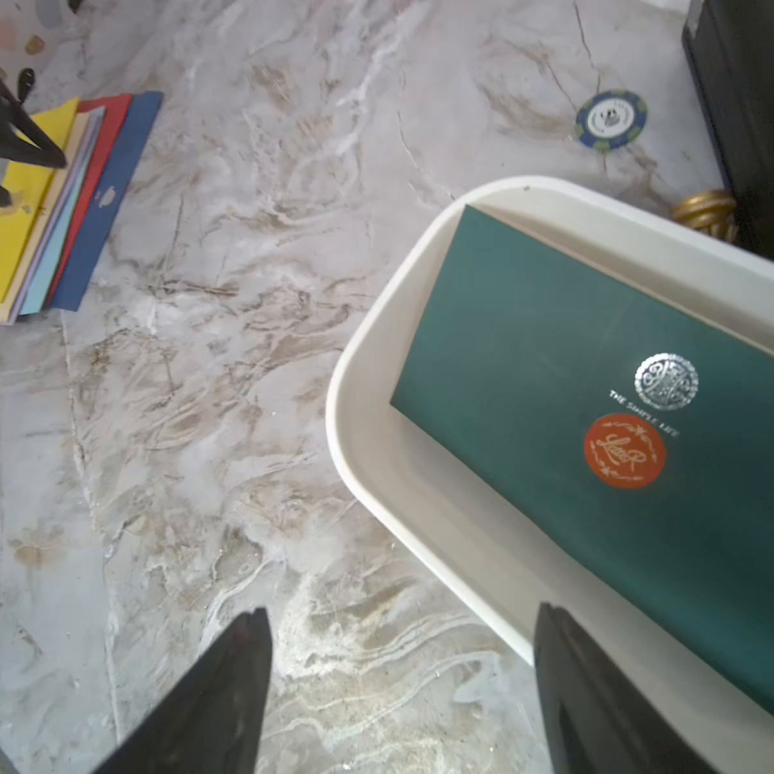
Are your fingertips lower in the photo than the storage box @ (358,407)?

yes

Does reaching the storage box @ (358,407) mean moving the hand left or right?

left

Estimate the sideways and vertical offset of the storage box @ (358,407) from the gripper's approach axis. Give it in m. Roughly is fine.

0.02 m to the left / 0.02 m down

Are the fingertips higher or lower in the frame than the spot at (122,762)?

higher

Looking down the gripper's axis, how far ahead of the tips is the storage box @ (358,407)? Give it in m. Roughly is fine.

0.13 m

